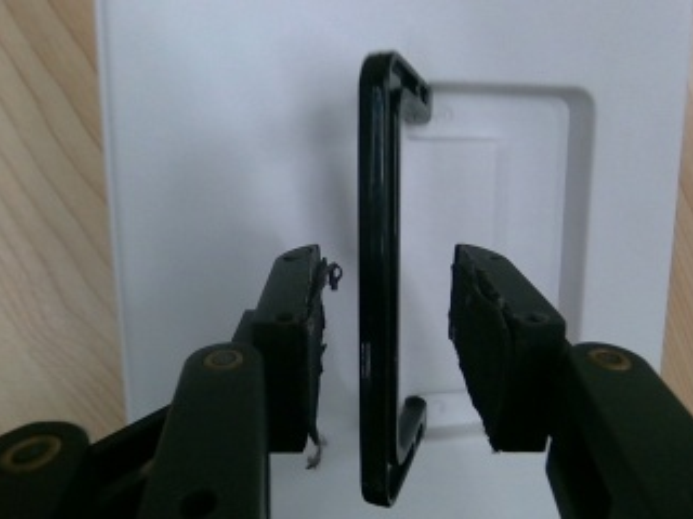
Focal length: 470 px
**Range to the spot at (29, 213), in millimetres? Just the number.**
150

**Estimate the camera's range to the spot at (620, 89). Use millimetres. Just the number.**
161

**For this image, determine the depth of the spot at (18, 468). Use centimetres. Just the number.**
5

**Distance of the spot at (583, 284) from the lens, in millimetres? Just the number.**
167

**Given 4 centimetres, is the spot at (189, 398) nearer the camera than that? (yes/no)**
No.

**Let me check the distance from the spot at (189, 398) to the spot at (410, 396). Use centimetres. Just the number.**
12

